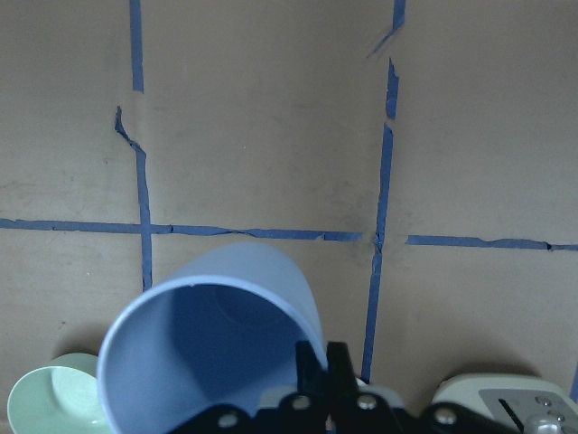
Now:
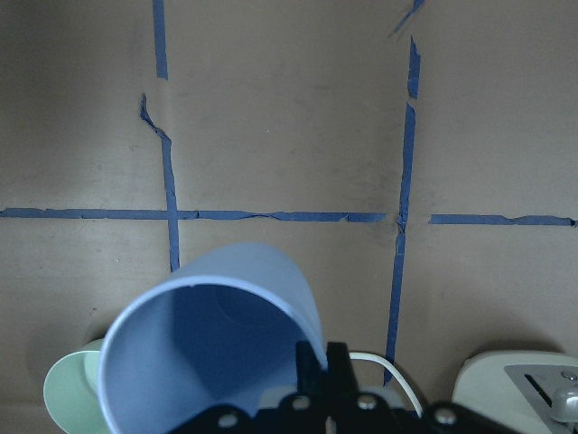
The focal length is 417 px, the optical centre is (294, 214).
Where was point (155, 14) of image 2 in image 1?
[133, 27]
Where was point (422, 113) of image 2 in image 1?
[400, 134]
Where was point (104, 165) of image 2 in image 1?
[77, 176]
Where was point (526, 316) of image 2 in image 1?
[502, 340]
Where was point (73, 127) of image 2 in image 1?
[46, 137]
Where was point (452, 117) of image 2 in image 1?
[429, 138]
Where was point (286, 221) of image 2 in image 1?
[262, 238]
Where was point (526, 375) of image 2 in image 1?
[499, 399]
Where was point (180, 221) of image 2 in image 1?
[153, 236]
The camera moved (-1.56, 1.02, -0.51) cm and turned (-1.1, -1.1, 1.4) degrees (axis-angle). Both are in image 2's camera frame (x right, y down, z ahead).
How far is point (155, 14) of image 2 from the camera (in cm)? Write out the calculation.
In image 1: (133, 27)
Lens distortion: small
Without the rotation = (133, 27) rotated by (1.1, 1.1, -1.4) degrees = (136, 23)
Shift in x = 136 - 155 = -19 px
Pixels from centre = 136 - 294 = -158 px
Depth = (focal length * move right - pixels from centre * move ahead) / shift = (417 * (-1.56) - (-158) * (-0.51)) / (-19) = (-650.52 - 80.58) / (-19) = -731.1 / (-19) = 38.5 cm
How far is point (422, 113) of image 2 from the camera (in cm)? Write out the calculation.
In image 1: (400, 134)
Lens distortion: small
Without the rotation = (400, 134) rotated by (1.1, 1.1, -1.4) degrees = (407, 123)
Shift in x = 407 - 422 = -15 px
Pixels from centre = 407 - 294 = 113 px
Depth = (focal length * move right - pixels from centre * move ahead) / shift = (417 * (-1.56) - 113 * (-0.51)) / (-15) = (-650.52 - (-57.63)) / (-15) = -592.89 / (-15) = 39.5 cm
